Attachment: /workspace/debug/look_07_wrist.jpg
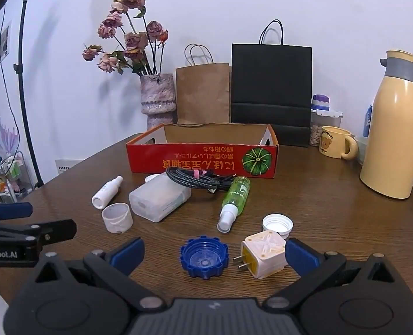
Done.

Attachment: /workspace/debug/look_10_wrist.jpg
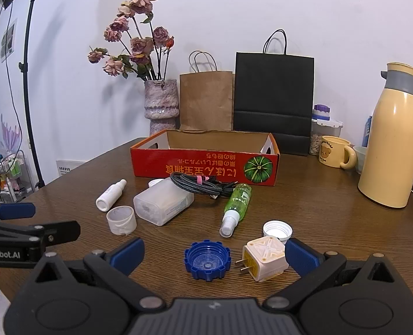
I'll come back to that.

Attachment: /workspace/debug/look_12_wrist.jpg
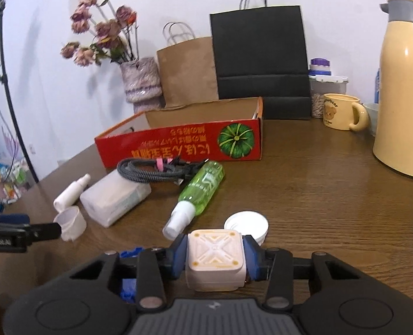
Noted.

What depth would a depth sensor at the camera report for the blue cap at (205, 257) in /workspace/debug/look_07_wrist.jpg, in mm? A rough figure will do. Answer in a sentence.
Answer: As far as I can tell, the blue cap at (205, 257) in /workspace/debug/look_07_wrist.jpg is 228 millimeters from the camera.
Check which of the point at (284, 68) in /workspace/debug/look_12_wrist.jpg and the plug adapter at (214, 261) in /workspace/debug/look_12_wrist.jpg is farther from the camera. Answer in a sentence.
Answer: For the point at (284, 68) in /workspace/debug/look_12_wrist.jpg versus the plug adapter at (214, 261) in /workspace/debug/look_12_wrist.jpg, the deeper object is the point at (284, 68) in /workspace/debug/look_12_wrist.jpg.
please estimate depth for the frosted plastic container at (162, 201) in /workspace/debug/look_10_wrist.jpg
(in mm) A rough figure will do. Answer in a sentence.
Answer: The camera sees the frosted plastic container at (162, 201) in /workspace/debug/look_10_wrist.jpg at a depth of 318 millimeters.
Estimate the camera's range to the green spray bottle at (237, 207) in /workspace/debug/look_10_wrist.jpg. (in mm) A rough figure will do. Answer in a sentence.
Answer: Relative to the camera, the green spray bottle at (237, 207) in /workspace/debug/look_10_wrist.jpg sits at a depth of 316 millimeters.
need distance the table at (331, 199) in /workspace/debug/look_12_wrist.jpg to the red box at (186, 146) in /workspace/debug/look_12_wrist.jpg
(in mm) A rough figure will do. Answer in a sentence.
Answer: The distance separating the table at (331, 199) in /workspace/debug/look_12_wrist.jpg and the red box at (186, 146) in /workspace/debug/look_12_wrist.jpg is roughly 241 millimeters.
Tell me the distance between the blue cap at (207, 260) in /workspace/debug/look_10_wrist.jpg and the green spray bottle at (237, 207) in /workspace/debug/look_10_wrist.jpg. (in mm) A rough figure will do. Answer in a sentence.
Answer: The straight-line distance between the blue cap at (207, 260) in /workspace/debug/look_10_wrist.jpg and the green spray bottle at (237, 207) in /workspace/debug/look_10_wrist.jpg is 106 millimeters.
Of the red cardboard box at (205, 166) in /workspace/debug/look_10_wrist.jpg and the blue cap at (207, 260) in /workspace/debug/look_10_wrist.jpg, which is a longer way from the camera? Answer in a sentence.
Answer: Between the red cardboard box at (205, 166) in /workspace/debug/look_10_wrist.jpg and the blue cap at (207, 260) in /workspace/debug/look_10_wrist.jpg, the one lying at greater depth is the red cardboard box.
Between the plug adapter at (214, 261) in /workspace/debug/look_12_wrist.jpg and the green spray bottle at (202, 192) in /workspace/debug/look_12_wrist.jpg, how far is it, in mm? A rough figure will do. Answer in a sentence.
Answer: The vector from the green spray bottle at (202, 192) in /workspace/debug/look_12_wrist.jpg to the plug adapter at (214, 261) in /workspace/debug/look_12_wrist.jpg has a length of 132 millimeters.
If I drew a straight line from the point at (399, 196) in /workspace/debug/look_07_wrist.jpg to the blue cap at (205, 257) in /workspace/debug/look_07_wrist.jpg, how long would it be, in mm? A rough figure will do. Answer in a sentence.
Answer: Taking depth into account, the point at (399, 196) in /workspace/debug/look_07_wrist.jpg and the blue cap at (205, 257) in /workspace/debug/look_07_wrist.jpg are 416 millimeters apart.
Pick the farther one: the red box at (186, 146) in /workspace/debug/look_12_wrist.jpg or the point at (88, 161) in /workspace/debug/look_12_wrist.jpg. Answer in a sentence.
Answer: From the camera's viewpoint, the farther of the red box at (186, 146) in /workspace/debug/look_12_wrist.jpg and the point at (88, 161) in /workspace/debug/look_12_wrist.jpg is the point at (88, 161) in /workspace/debug/look_12_wrist.jpg.
